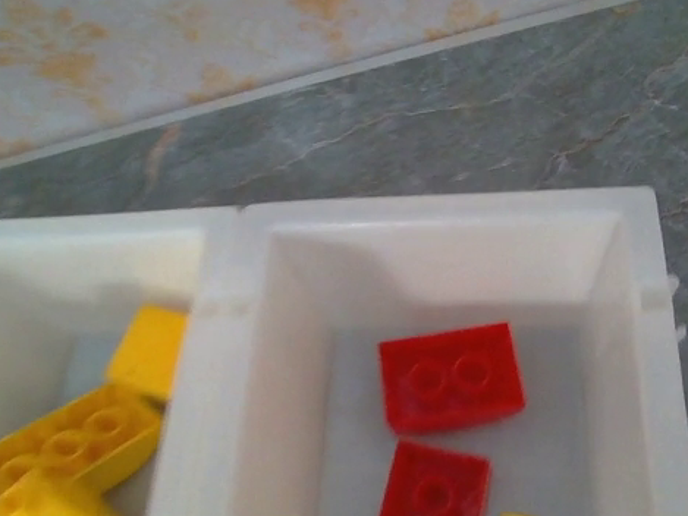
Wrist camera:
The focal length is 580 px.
(1) What's the minimum gripper opening that fits around the red lego at 455,378, in inches?
Solution: 1.3 inches
(2) Distance between the yellow brick at 141,365 and the red lego at 455,378 please
Give it in inches.
Solution: 4.5 inches
(3) Figure out the length of the red lego at 455,378. Give it in inches.
Solution: 1.8 inches
